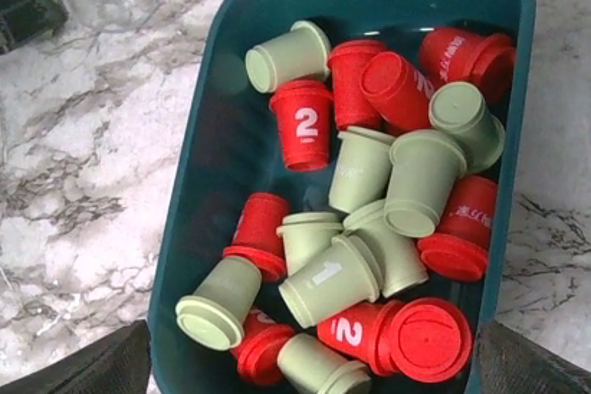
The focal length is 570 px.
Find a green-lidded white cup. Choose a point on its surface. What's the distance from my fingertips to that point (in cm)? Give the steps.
Where the fingertips would meet: pixel (299, 340), depth ≈ 14.9 cm
Green-lidded white cup: pixel (210, 315), depth ≈ 27.1 cm
Ahead = object depth − fingertip depth = 27.1 − 14.9 = 12.2 cm
Right of the fingertips ≈ -4.7 cm
Down from the fingertips ≈ 0.3 cm
Total distance = √(ahead² + right² + down²) = √(12.2² + (-4.7)² + 0.3²) = 13.1 cm
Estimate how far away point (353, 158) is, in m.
0.29
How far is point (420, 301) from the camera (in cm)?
24.9
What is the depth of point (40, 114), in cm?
44.3
